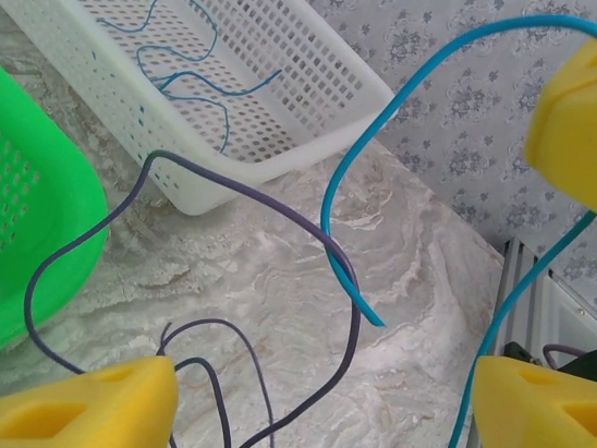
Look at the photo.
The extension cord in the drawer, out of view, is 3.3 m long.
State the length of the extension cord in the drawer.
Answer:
The extension cord in the drawer is 3.3 m long.
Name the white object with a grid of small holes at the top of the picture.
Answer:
A plastic basket
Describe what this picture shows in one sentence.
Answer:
Yellow gripper parts frame a marbled surface with a purple cable and a blue cable, next to a white perforated basket and a bright green perforated container, with patterned wallpaper behind.
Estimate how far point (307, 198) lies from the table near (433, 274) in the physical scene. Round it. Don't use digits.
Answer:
Seventeen centimetres
